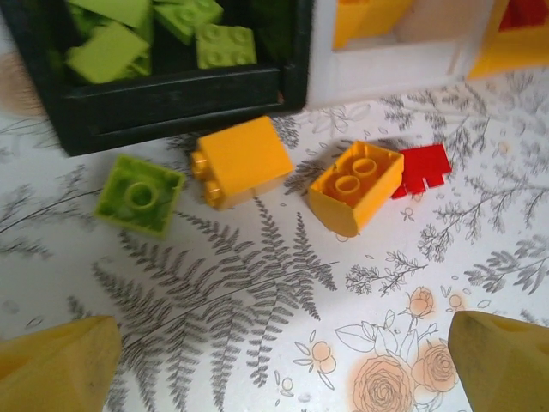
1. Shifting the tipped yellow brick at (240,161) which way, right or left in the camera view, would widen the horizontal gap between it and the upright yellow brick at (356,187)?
Left.
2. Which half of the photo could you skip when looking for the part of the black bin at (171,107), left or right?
Right.
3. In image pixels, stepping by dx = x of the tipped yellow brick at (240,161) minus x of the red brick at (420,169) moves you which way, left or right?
Left.
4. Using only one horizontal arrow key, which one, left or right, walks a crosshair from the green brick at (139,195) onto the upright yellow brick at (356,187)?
Right.
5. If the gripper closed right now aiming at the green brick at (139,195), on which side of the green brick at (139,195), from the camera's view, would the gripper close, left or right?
Right.
